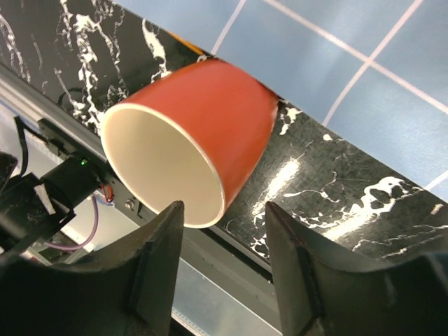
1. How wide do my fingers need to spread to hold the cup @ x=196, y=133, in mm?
That'd be about 73 mm.
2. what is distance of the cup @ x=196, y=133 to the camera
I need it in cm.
Depth: 11.9 cm.
